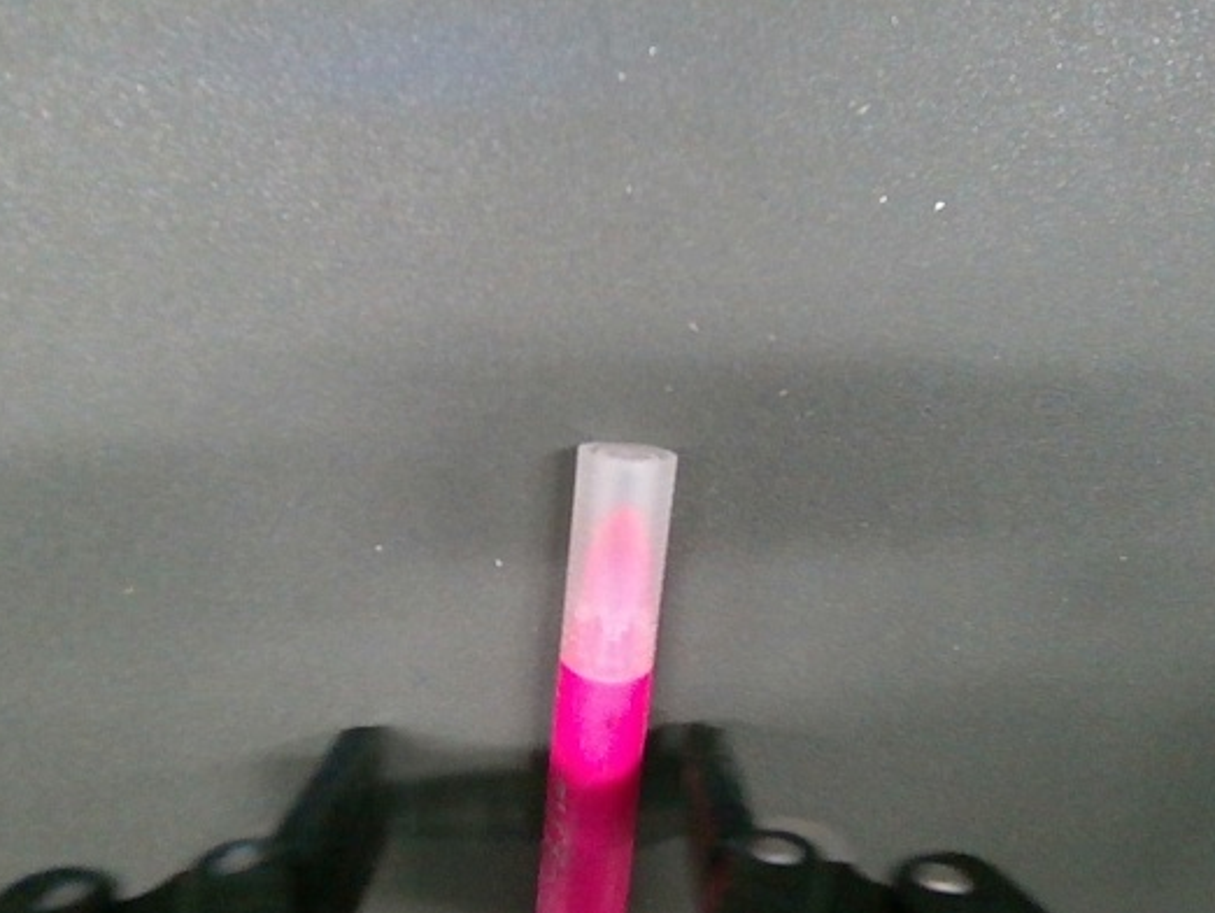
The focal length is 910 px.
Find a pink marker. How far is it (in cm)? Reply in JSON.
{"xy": [622, 480], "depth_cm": 13.9}
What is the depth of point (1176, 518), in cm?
14.8
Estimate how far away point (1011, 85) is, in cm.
13.2
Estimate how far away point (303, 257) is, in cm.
13.4
